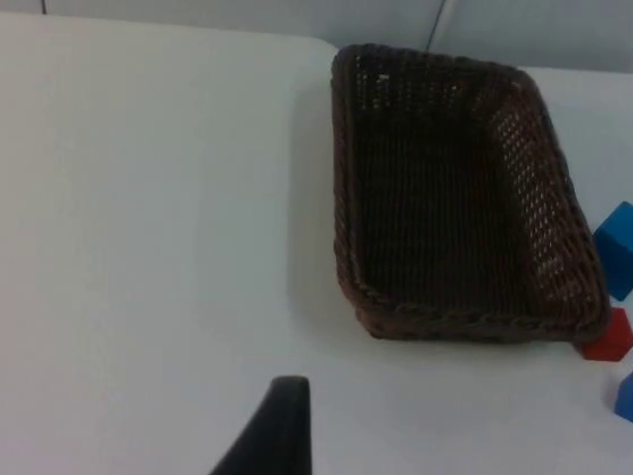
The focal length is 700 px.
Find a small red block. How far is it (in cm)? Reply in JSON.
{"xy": [616, 343], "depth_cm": 51.2}
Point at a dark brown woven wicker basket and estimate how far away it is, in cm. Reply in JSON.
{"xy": [465, 240], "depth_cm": 57.3}
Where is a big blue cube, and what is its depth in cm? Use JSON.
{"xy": [631, 240], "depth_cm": 55.1}
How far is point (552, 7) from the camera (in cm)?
76.8
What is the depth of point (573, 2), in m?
0.768
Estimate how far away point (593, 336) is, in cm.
46.4
